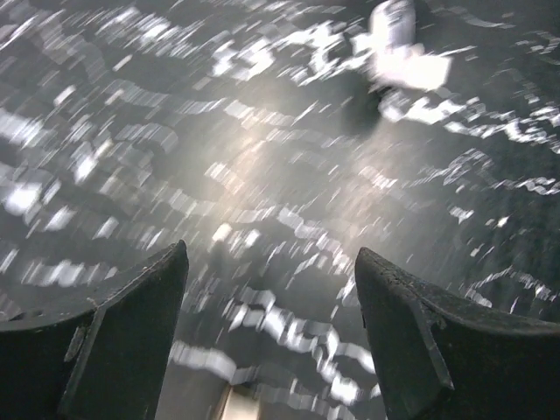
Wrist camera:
What is the depth value of the white blob near <398, 52>? I need it in centimetres. Just the number.
26.9
depth of the surface at <478, 164>
I need it in centimetres. Just the number.
26.8
Would you say the surface at <57, 101> sits under 10 cm away from the camera?
No
If you measured straight from the surface at <227, 15> to the white blob near <398, 52> with a ruler, what would you get? I need it in centimetres. Just the number.
13.7
The surface at <290, 381> from the surface at <141, 96>, distance? I need it in centimetres. Just the number.
23.6
